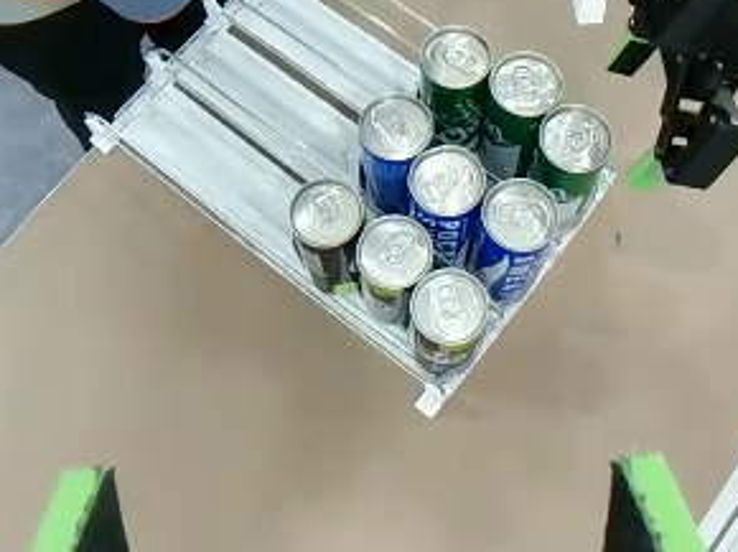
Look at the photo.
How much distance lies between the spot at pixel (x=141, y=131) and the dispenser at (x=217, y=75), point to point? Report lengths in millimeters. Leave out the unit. 84
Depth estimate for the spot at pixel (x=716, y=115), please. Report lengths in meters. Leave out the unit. 0.48
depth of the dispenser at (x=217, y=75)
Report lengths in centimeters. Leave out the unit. 79
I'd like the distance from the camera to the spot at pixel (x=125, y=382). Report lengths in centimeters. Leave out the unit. 72
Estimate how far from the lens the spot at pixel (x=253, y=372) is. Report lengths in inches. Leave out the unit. 28
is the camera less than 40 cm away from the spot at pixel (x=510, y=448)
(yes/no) no
